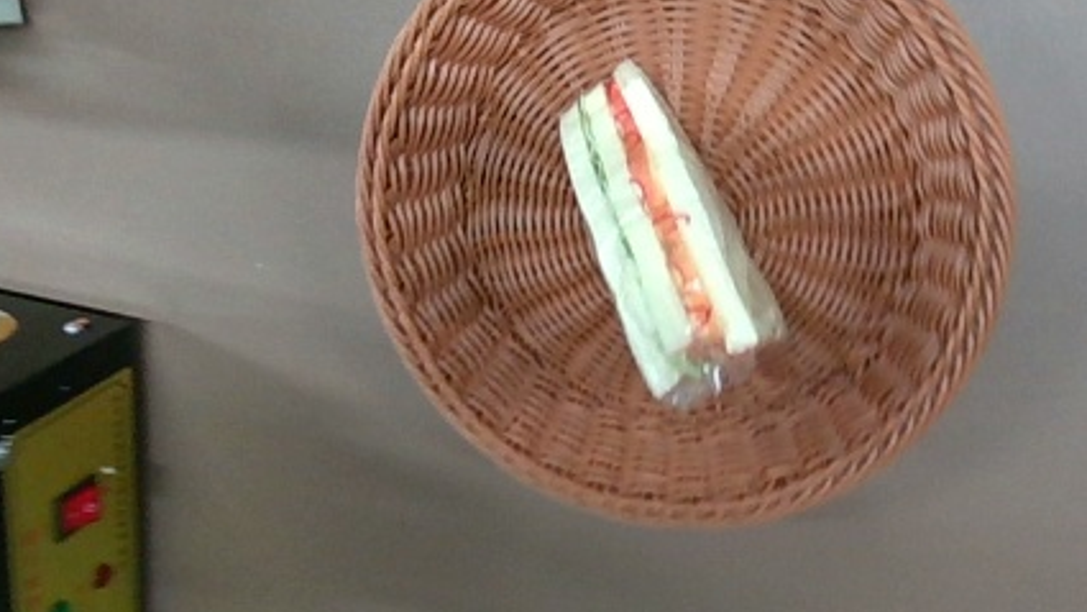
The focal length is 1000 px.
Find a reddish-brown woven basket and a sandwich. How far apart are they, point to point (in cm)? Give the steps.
Reddish-brown woven basket: pixel (888, 113), depth ≈ 45.6 cm
Sandwich: pixel (663, 234), depth ≈ 40.4 cm
Difference across the image ≈ 11.9 cm
Depth difference = 45.6 - 40.4 = 5.2 cm
Total distance = √(difference across the image² + depth difference²) = √(11.9² + 5.2²) = 13.0 cm
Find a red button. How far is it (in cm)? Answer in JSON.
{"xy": [85, 508], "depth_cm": 51.8}
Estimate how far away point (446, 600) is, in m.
0.592
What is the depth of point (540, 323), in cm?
50.9
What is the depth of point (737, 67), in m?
0.449
